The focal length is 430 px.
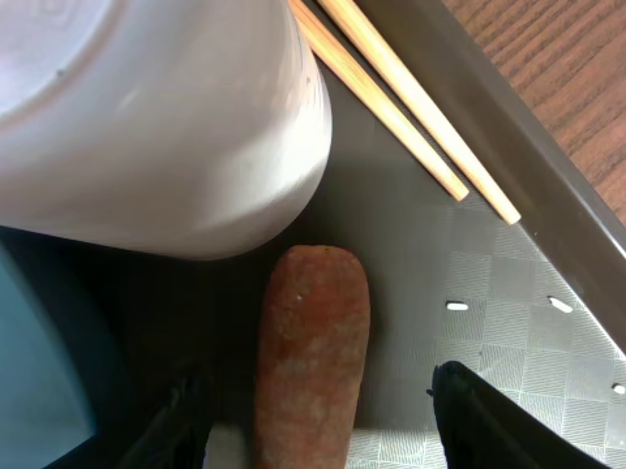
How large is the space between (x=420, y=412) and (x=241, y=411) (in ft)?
0.17

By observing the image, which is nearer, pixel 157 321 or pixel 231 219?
pixel 231 219

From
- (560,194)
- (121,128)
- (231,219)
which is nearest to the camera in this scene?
(121,128)

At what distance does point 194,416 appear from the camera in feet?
0.29

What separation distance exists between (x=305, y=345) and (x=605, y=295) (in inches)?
3.20

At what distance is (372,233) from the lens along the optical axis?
12.0cm

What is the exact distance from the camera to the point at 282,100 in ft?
0.24

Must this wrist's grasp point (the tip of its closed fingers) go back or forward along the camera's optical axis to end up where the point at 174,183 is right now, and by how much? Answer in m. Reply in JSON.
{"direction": "back", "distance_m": 0.034}

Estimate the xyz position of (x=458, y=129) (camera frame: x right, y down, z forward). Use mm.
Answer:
(40, -29, 117)

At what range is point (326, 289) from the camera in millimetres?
102

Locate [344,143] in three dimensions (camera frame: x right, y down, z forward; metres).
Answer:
(0.009, -0.026, 0.121)

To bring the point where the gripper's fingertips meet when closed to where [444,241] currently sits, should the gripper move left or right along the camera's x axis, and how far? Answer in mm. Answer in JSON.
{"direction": "right", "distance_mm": 37}

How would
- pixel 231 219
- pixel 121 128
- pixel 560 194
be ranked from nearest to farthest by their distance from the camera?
pixel 121 128 < pixel 231 219 < pixel 560 194

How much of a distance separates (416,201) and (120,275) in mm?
89

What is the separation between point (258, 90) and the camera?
0.209ft

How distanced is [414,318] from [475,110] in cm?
5.9

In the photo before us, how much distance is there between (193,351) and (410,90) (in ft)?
0.32

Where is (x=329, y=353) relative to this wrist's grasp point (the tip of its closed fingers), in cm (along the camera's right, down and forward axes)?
(0.4, -0.6, 0.6)

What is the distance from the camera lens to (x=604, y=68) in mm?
119

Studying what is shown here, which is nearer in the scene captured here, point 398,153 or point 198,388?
point 198,388

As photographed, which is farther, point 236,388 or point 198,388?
point 236,388

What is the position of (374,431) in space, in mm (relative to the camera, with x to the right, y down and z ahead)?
(18, 56, 120)

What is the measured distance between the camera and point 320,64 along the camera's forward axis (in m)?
0.12

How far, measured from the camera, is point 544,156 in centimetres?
10.4

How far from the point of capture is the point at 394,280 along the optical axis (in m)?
0.12

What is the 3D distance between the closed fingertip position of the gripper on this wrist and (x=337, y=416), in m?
0.01

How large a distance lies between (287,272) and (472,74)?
0.227 feet
